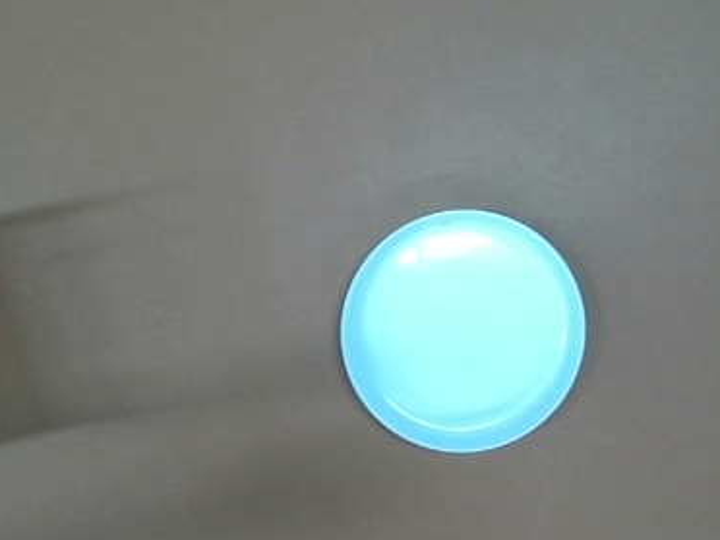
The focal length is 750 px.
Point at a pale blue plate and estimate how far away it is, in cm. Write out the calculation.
Location: (465, 318)
Opposite edges: (377, 418), (548, 246)
Apparent size = sqrt((548 - 377)**2 + (418 - 246)**2) = 243 px
True size ~ 18.5 cm
Distance = focal length * true size / apparent size = 750 * 18.5 / 243 = 57.1 cm
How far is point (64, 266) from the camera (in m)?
0.582
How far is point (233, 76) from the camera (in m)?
0.560
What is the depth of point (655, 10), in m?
0.547
